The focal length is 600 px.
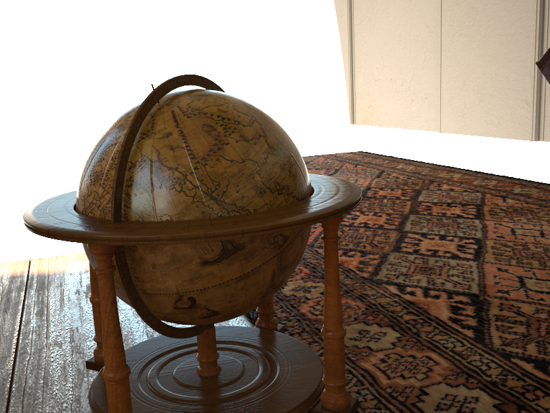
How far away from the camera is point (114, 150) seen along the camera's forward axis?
2.01 m

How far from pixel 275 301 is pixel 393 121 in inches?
554

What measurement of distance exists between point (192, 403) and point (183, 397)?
0.05 meters

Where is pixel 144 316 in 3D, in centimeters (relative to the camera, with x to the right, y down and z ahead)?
(-45, 38, 205)

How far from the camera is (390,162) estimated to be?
32.9ft

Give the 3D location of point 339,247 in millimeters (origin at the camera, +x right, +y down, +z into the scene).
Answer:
(537, 345, 5034)

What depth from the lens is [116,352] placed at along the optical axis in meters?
1.90

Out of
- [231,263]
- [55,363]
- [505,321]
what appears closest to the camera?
[231,263]

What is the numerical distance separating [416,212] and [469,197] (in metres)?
0.97

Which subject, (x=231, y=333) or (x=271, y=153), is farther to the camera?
(x=231, y=333)

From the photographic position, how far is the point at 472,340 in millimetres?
3173

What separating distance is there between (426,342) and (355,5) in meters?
16.9

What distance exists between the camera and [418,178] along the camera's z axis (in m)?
8.30

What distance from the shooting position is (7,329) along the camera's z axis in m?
3.64

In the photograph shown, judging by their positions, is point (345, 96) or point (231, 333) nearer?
point (231, 333)

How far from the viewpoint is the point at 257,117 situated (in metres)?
2.13

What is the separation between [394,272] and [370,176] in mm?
4441

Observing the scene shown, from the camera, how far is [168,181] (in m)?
1.90

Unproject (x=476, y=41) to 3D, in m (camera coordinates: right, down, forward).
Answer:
(4.42, -3.62, 13.44)

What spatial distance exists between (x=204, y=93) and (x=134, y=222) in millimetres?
568

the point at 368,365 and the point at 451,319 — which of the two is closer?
the point at 368,365

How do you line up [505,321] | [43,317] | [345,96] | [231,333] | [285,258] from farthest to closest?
[345,96], [43,317], [505,321], [231,333], [285,258]

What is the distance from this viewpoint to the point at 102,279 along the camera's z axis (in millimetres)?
1860
